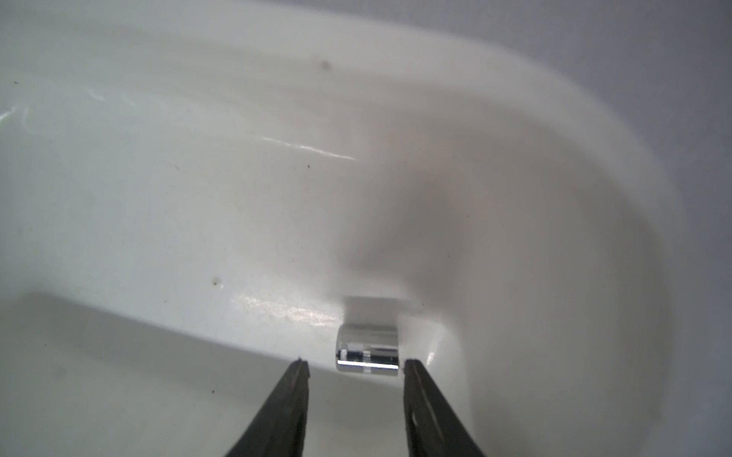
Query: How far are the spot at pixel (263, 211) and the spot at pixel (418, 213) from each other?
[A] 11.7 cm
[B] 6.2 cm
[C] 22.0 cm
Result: [B] 6.2 cm
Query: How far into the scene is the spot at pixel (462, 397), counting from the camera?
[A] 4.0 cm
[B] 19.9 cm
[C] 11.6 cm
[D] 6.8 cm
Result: [C] 11.6 cm
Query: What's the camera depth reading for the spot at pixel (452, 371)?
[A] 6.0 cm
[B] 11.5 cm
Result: [B] 11.5 cm
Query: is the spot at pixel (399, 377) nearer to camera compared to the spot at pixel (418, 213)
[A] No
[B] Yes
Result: [A] No
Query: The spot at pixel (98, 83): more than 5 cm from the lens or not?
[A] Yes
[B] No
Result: [A] Yes
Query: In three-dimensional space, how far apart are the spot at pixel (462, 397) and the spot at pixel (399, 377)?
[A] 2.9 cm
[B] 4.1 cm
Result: [A] 2.9 cm
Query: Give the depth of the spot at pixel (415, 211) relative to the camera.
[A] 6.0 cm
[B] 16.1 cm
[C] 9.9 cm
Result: [C] 9.9 cm
